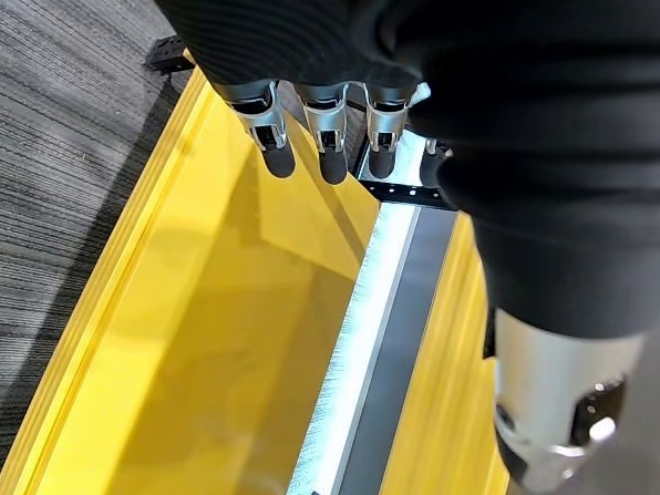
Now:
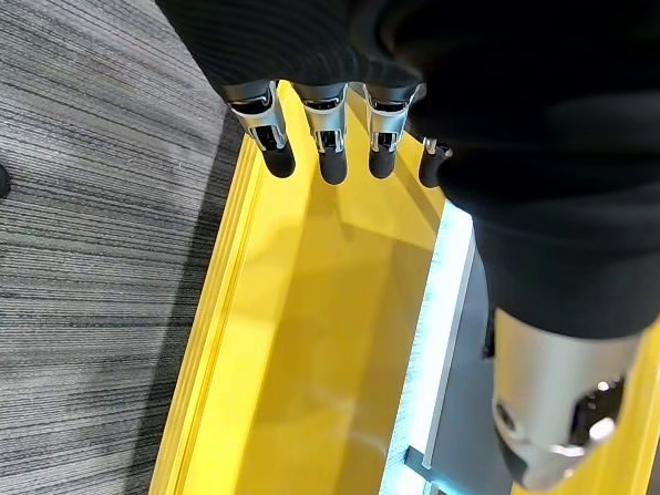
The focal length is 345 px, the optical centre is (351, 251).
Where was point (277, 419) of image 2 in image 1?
[153, 455]
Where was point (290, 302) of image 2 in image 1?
[188, 320]
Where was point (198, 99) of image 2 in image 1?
[120, 92]
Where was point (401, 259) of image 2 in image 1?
[321, 287]
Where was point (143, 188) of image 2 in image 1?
[32, 176]
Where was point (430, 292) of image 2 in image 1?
[350, 324]
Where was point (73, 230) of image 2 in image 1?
out of view
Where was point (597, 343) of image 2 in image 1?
on the gripper
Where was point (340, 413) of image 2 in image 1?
[233, 451]
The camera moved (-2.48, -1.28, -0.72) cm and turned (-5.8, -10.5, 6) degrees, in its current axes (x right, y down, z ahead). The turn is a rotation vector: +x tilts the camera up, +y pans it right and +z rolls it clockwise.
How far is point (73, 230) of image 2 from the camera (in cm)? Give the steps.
Same point in image 1: out of view, so can't triangulate
Estimated depth: about 42.9 cm
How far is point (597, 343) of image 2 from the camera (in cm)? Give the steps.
Same point in image 1: it moves with the camera, so can't triangulate
Estimated depth: about 6.4 cm
